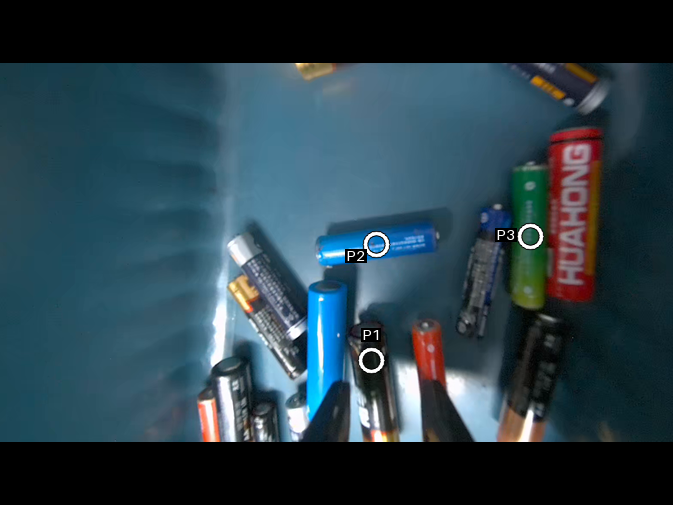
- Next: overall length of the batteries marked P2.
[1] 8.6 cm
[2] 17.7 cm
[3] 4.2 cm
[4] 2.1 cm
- [3] 4.2 cm
